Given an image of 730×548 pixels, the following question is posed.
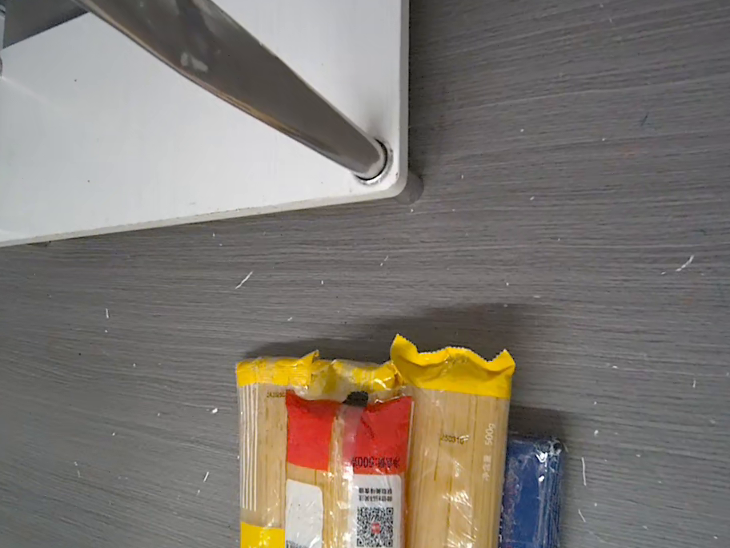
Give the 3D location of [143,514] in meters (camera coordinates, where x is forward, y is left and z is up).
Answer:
(0.523, 0.222, -0.226)

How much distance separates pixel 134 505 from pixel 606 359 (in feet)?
1.511

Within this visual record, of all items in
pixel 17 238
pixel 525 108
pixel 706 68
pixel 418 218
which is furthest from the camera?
pixel 17 238

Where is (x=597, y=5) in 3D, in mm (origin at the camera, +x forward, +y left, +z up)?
(383, -159, 170)

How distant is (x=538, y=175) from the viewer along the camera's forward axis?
0.387 m

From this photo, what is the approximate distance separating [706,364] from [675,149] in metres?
0.127

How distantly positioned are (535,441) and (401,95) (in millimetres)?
230

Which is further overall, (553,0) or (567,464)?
(553,0)

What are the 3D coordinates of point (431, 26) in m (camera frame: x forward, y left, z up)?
(0.441, -0.053, 0.181)

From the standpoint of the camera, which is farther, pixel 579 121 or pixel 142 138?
pixel 142 138

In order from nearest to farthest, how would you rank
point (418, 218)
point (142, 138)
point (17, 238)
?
point (418, 218), point (142, 138), point (17, 238)

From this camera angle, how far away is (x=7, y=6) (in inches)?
27.55

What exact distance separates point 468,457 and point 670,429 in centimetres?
12.6

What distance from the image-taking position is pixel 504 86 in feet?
1.333

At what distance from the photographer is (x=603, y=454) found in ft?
1.129

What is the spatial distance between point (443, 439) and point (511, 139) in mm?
206

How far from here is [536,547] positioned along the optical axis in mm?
327

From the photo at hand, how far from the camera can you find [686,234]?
0.340 meters

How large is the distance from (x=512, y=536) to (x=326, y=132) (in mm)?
257

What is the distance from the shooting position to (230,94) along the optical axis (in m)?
0.242

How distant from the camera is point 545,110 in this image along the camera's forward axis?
15.37 inches

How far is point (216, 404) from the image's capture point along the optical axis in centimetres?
49.7
